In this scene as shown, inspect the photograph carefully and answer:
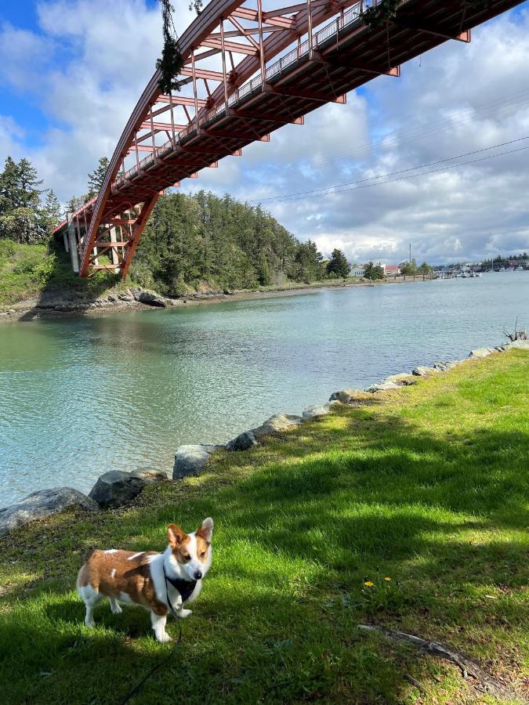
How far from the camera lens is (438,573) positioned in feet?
10.2

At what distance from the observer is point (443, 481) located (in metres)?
4.66

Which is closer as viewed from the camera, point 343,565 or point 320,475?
point 343,565

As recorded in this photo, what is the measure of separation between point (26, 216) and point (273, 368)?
58.7 m

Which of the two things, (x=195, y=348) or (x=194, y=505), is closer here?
(x=194, y=505)

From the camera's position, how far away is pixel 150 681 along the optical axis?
2.44 metres

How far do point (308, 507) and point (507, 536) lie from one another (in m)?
1.72

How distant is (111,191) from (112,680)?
130 ft

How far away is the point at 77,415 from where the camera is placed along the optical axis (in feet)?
41.0

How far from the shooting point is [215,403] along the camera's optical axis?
12680mm

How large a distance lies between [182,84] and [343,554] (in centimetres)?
768

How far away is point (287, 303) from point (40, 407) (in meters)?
48.1

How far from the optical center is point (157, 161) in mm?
29531

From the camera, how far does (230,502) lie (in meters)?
4.96

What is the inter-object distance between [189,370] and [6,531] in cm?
1282

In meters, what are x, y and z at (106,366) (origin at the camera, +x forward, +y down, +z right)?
(19.86, 0.64, -6.90)

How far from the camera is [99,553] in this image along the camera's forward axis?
9.70 feet

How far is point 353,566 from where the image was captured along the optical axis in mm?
3324

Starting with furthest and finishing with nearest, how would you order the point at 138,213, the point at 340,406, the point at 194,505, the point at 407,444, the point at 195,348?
1. the point at 138,213
2. the point at 195,348
3. the point at 340,406
4. the point at 407,444
5. the point at 194,505

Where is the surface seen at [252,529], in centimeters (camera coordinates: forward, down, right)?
(410, 160, -11)

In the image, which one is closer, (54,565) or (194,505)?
(54,565)

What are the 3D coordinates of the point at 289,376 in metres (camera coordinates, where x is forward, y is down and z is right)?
(15.71, 0.83, 0.87)

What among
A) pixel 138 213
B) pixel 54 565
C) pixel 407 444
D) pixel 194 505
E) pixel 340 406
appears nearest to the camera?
pixel 54 565
